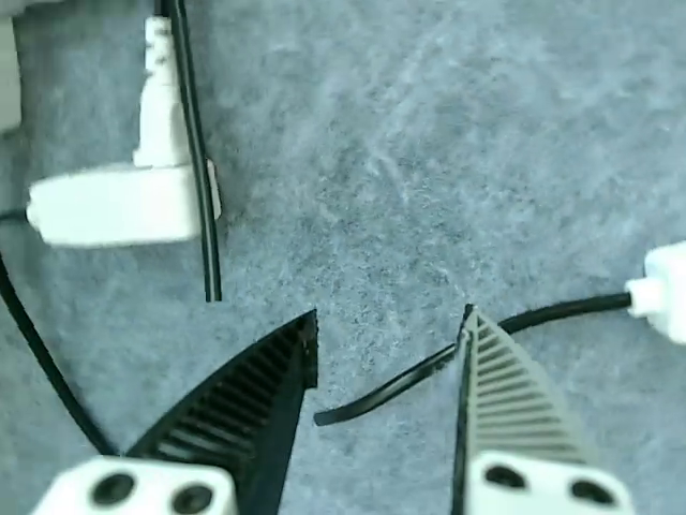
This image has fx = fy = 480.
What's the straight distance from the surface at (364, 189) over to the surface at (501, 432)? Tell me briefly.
Around 93 mm, point to point.
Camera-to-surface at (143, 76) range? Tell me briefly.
I'd estimate 153 mm.
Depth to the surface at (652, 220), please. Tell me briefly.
About 152 mm.
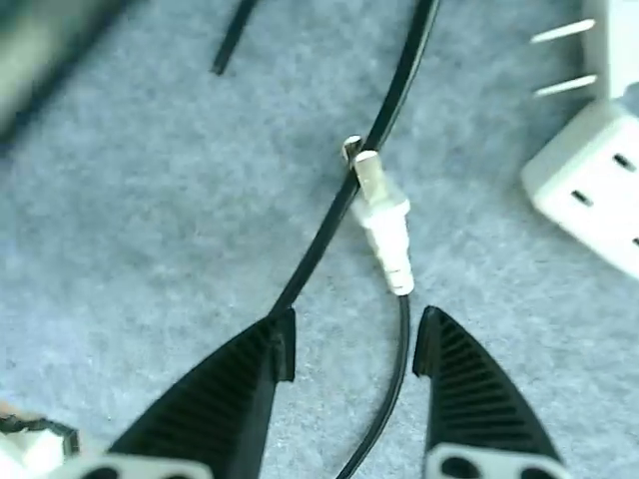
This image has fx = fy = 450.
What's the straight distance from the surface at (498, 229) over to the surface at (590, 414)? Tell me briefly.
Around 91 mm, point to point.
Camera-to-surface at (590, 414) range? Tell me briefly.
I'd estimate 173 mm.
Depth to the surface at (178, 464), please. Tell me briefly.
About 75 mm.
